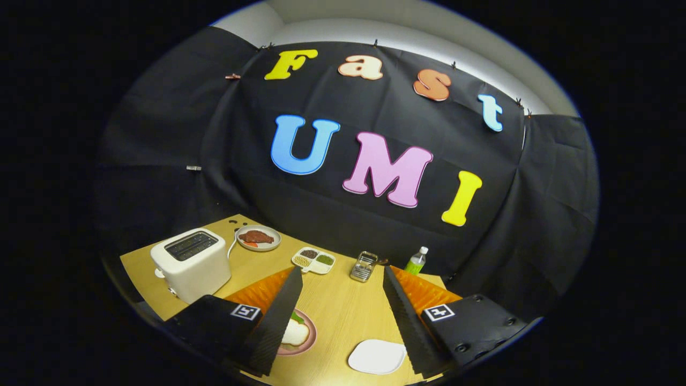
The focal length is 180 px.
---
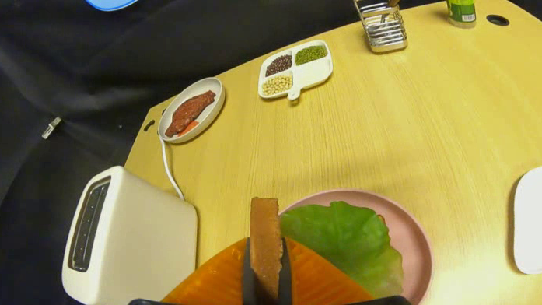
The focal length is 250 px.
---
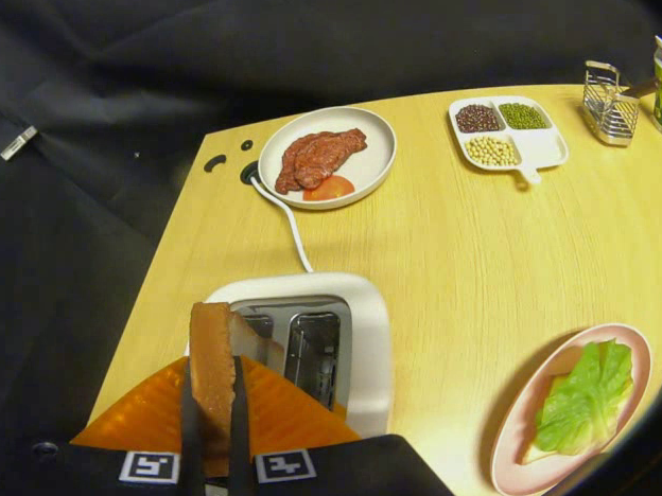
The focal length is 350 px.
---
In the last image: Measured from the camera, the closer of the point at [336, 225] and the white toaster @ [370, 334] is the white toaster @ [370, 334].
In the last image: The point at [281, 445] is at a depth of 8.4 centimetres.
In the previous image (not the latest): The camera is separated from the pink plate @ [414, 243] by 20.4 centimetres.
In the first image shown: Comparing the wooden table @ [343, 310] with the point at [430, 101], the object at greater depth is the point at [430, 101].
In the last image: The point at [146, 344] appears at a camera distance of 37.4 centimetres.
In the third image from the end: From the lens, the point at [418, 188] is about 74.0 centimetres away.
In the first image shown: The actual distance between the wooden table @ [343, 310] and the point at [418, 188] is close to 63.1 centimetres.
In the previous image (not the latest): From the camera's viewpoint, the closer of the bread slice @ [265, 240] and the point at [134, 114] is the bread slice @ [265, 240].
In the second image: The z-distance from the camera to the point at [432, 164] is 25.4 centimetres.
